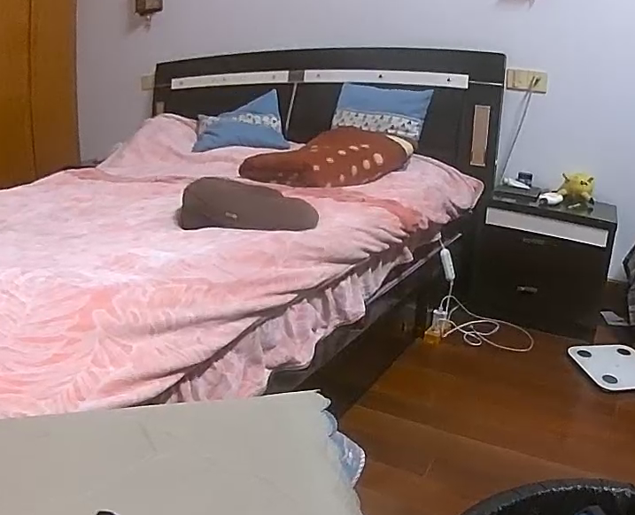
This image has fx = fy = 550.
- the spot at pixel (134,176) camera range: 6.8 ft
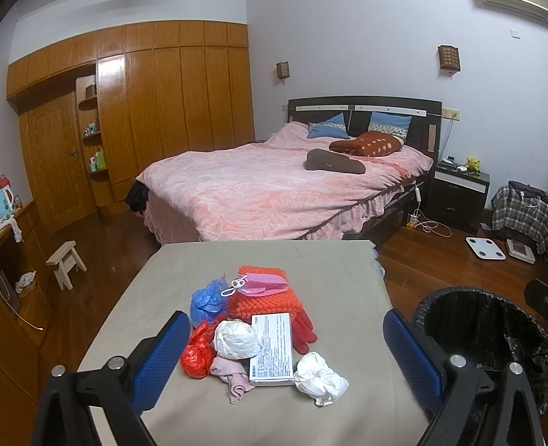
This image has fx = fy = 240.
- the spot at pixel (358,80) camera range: 6.9 ft
